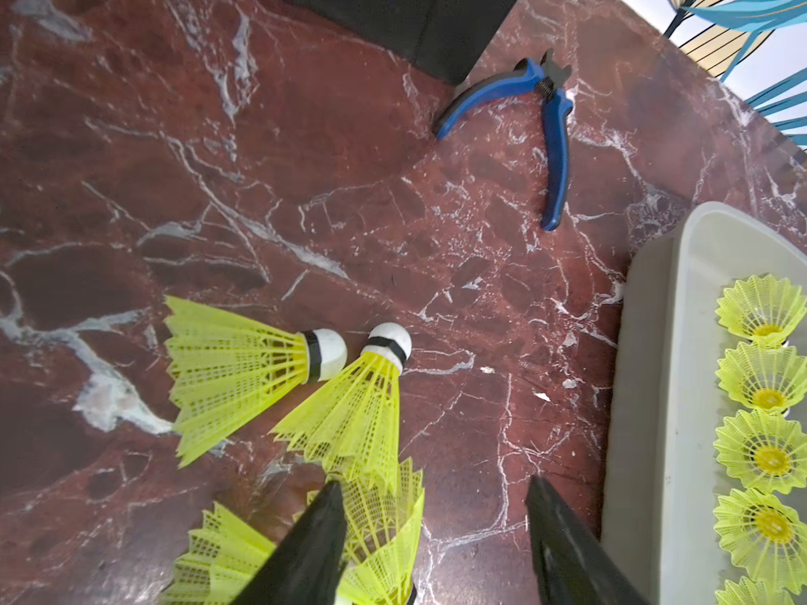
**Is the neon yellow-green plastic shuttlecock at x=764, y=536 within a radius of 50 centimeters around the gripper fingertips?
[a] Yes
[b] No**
[a] Yes

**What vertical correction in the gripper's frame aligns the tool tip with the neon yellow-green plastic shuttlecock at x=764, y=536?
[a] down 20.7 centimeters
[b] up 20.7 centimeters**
[a] down 20.7 centimeters

